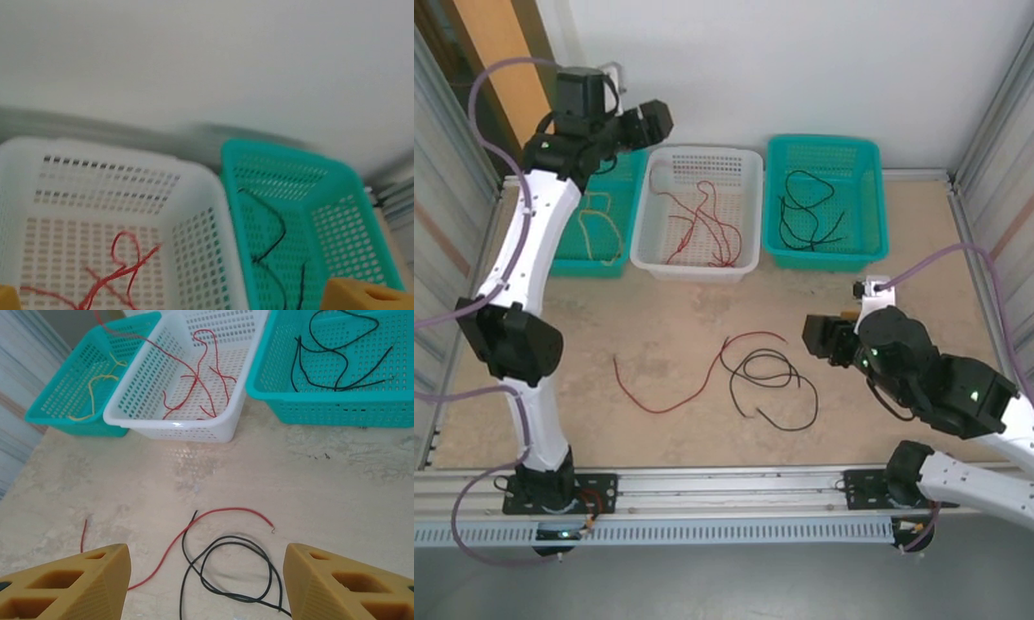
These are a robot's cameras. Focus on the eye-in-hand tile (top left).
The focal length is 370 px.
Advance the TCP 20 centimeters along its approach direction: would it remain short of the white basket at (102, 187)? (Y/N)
Y.

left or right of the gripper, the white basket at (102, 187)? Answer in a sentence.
For alignment with the white basket at (102, 187), the direction of travel is left.

